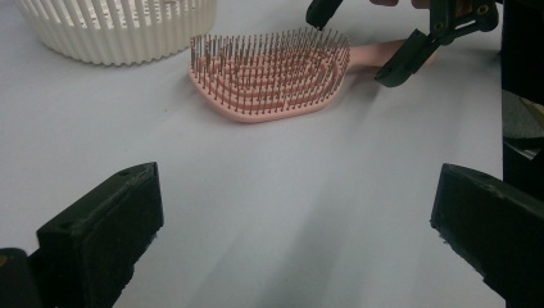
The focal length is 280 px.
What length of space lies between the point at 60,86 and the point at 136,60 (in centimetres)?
5.2

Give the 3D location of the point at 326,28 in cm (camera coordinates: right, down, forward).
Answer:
(5.9, -13.5, 29.9)

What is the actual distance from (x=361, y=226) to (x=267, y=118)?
0.307 ft

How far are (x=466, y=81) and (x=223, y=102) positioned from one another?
0.253 m

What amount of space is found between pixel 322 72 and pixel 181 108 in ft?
0.365

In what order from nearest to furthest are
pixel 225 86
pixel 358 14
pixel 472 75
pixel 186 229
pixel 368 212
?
pixel 186 229, pixel 368 212, pixel 225 86, pixel 472 75, pixel 358 14

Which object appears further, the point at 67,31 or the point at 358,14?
the point at 358,14

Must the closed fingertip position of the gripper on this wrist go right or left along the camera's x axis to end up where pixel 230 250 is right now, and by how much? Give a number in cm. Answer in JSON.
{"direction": "left", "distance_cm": 3.1}

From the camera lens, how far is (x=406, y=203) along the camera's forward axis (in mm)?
177

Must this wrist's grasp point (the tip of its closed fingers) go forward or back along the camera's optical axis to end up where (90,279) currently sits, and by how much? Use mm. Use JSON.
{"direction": "back", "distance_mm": 54}

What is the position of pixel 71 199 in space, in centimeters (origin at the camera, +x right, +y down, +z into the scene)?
(-10.4, 2.3, 14.3)

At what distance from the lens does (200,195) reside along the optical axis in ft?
0.515

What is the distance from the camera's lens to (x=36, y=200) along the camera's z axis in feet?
0.460

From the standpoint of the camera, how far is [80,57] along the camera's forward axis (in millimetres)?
198

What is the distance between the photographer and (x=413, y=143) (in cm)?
21.3

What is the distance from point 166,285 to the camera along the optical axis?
0.127 m

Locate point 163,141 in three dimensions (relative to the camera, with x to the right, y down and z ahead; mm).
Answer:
(-68, -8, 175)

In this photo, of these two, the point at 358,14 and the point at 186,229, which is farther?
the point at 358,14

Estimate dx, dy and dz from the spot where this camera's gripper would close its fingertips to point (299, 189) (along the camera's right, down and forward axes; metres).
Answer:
(0.007, 0.014, 0.057)

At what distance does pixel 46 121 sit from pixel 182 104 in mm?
82

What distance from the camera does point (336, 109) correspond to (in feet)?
0.727

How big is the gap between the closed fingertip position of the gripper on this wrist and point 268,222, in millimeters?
51

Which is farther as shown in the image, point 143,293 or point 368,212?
point 368,212

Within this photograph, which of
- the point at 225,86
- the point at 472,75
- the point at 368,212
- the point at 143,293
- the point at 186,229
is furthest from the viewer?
the point at 472,75

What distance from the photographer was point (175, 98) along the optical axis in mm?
200

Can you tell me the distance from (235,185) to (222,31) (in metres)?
0.171

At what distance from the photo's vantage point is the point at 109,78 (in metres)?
0.201
